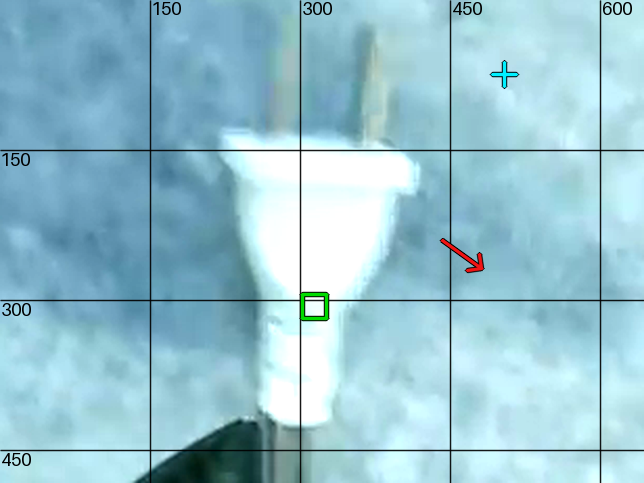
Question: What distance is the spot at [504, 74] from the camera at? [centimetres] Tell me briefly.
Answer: About 14.4 cm.

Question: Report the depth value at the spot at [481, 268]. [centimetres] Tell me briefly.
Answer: 14.7 cm.

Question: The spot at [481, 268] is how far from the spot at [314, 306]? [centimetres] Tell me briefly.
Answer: That's roughly 2.7 cm.

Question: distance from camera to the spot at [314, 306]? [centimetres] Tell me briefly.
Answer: 14.1 cm or so.

